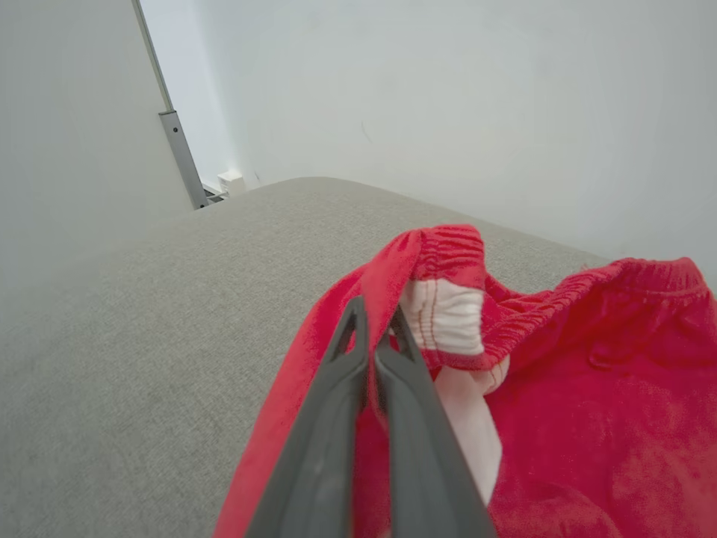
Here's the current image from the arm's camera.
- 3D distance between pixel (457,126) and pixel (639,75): 22 cm.
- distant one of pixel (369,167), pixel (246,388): Pixel (369,167).
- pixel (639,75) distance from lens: 34 cm.
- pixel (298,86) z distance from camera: 74 cm.
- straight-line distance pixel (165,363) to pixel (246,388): 6 cm.
